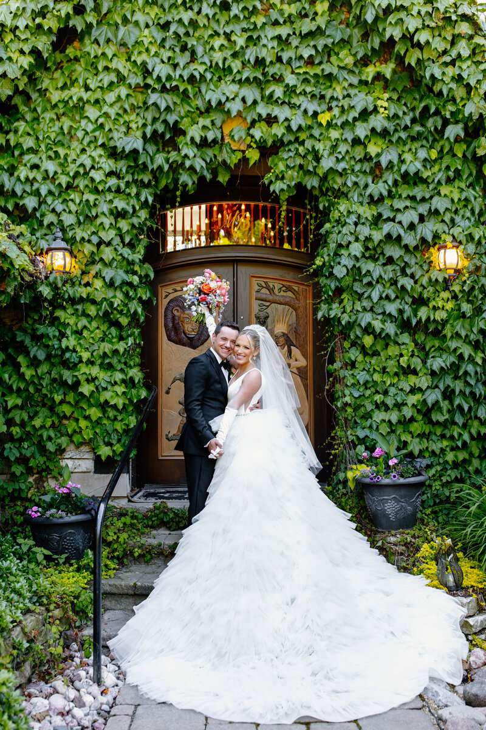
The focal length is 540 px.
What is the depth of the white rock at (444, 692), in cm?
267.4
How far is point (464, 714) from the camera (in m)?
2.535
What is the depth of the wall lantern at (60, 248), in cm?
448.8
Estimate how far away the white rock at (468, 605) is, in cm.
339.1
